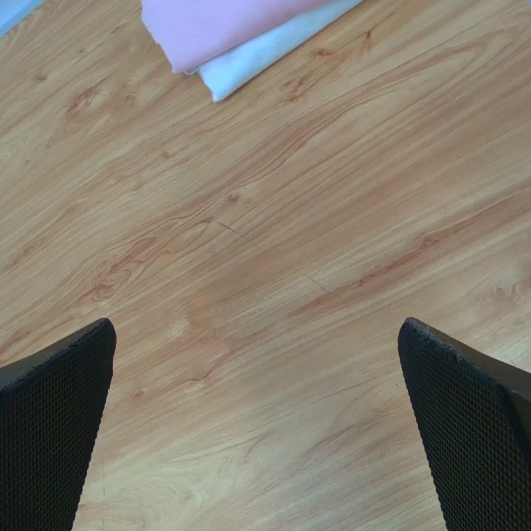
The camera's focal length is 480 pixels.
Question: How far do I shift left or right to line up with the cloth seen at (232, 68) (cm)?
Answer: Left: 2.4cm.

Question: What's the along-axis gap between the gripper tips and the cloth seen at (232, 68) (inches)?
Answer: 11.6in.

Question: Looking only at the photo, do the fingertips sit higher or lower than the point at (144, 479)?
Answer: Higher.

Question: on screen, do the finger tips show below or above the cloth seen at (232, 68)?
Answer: Below.

